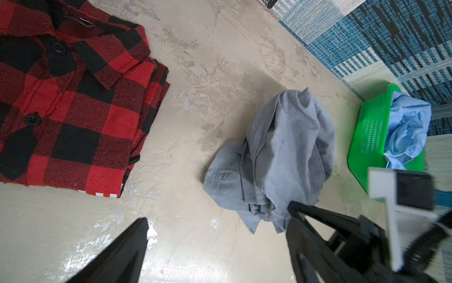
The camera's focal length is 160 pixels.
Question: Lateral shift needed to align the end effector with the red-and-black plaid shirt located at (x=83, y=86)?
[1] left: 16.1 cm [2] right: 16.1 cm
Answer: 1

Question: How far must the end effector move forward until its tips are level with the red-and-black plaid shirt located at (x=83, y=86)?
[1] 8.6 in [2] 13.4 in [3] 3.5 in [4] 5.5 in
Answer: 4

